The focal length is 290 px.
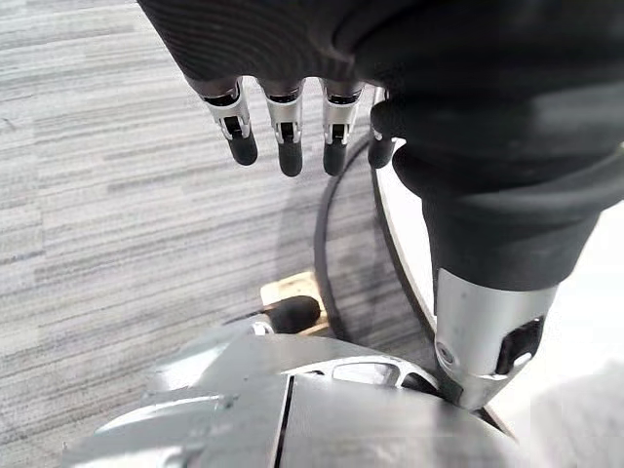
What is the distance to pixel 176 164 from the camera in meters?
0.593

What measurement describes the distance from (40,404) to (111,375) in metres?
0.111

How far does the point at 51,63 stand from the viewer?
0.631 metres

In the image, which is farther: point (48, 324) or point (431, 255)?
point (48, 324)

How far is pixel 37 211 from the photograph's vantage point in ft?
1.772

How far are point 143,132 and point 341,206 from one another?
433mm

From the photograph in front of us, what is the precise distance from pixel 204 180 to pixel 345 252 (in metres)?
0.315

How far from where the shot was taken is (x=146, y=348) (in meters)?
0.494

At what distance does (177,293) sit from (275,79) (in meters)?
0.512

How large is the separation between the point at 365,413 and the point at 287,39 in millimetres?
119

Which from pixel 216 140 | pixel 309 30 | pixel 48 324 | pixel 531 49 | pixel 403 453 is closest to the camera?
pixel 531 49

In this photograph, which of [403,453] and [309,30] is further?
[403,453]

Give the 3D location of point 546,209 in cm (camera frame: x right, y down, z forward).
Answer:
(4.2, -0.6, 5.4)

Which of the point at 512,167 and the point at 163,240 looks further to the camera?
the point at 163,240

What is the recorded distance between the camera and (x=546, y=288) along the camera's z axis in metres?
0.067

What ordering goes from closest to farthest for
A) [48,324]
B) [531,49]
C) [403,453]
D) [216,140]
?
[531,49] → [403,453] → [48,324] → [216,140]

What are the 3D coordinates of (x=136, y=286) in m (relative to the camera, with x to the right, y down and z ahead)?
(-0.323, 0.075, 0.521)

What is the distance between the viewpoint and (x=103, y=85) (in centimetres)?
62.9

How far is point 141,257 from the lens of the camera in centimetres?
53.5

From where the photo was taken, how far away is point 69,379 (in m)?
0.471

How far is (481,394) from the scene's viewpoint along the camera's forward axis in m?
0.098

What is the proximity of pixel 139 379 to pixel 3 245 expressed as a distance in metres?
0.349

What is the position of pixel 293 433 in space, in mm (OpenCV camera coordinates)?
(-9, 63, 98)
